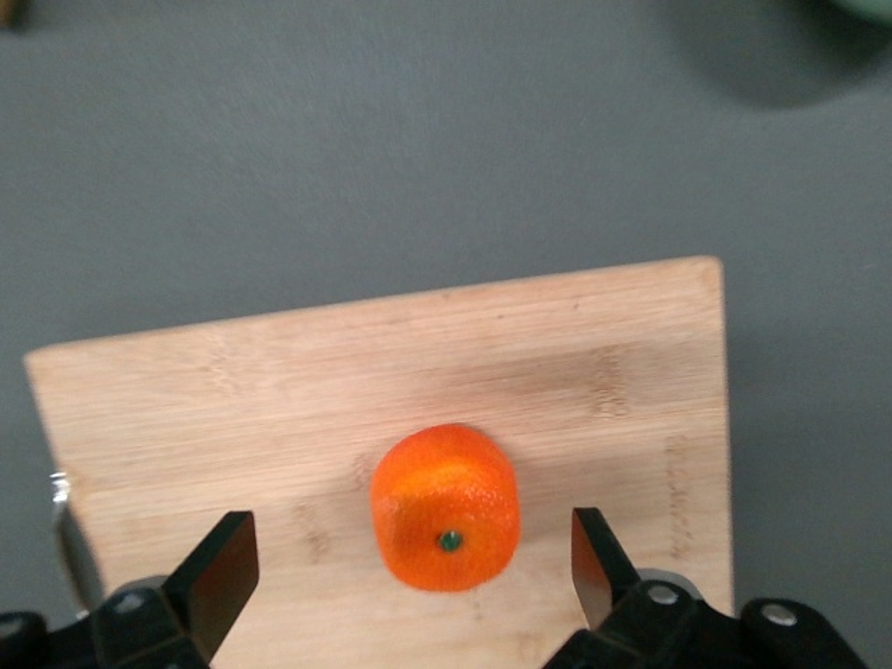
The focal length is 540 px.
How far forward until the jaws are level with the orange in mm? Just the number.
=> 52
